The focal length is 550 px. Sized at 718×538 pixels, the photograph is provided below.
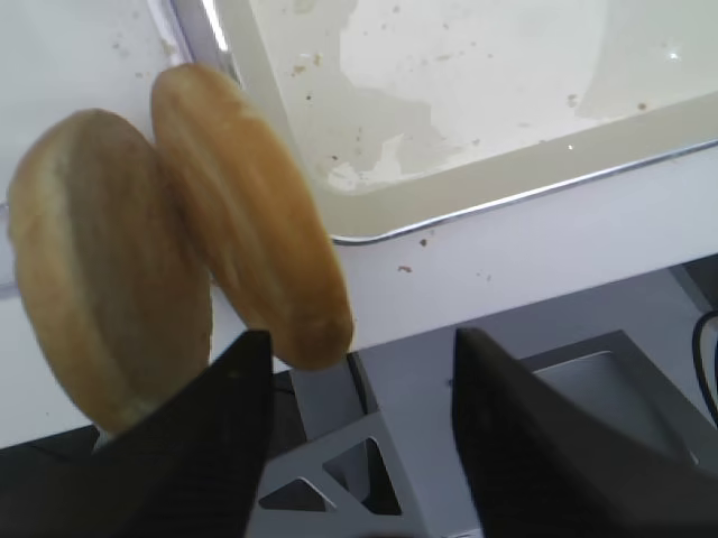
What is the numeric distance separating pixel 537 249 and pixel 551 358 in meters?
0.267

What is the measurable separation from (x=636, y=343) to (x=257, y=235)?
42.4cm

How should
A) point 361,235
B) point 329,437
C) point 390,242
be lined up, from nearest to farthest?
point 361,235
point 390,242
point 329,437

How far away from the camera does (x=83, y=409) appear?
0.124 m

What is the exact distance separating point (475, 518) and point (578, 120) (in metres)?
0.304

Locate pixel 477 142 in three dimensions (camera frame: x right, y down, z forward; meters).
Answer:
(0.044, -0.038, 0.209)

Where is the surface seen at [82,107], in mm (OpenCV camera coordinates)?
(-96, -47, 191)

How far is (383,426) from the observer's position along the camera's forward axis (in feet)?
1.507

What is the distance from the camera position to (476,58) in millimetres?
197

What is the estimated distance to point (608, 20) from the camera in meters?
0.197

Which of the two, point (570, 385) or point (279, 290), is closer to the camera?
point (279, 290)

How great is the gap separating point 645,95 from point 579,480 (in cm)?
18.7

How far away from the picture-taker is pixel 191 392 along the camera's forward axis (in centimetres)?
8.9

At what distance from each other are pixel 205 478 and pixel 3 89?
0.172 meters

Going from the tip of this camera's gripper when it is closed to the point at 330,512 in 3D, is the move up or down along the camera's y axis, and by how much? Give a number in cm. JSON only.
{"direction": "down", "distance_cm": 13.6}

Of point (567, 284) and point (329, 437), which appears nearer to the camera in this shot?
point (567, 284)

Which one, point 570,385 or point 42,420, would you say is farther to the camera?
point 570,385

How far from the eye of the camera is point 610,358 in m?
0.450

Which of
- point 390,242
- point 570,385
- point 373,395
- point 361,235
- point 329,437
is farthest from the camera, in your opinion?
point 373,395

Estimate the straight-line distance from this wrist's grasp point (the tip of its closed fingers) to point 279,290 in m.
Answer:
0.029

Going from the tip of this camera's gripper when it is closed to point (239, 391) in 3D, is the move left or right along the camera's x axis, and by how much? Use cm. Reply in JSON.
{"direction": "left", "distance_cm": 2.1}

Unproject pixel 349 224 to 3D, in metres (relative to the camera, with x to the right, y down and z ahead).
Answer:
(-0.004, -0.006, 0.198)

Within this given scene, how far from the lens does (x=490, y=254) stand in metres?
0.230

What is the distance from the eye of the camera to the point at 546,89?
20.4 cm

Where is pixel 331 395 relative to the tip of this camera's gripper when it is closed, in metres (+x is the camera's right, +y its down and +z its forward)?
(-0.034, 0.143, 0.497)

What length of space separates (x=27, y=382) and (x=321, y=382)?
0.435 metres

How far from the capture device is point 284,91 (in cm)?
19.4
